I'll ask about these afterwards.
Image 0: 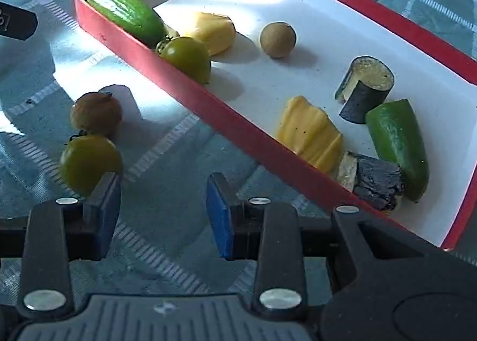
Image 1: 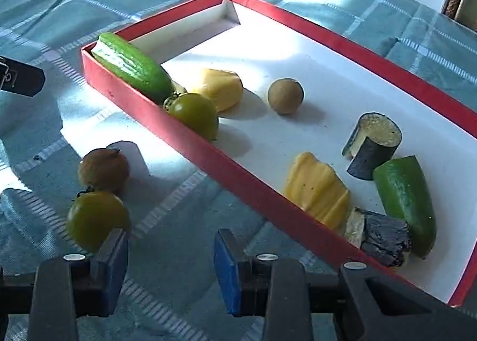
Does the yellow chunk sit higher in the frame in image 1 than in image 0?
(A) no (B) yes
(A)
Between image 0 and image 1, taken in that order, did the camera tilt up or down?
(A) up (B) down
(A)
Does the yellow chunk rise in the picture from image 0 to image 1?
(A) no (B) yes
(A)
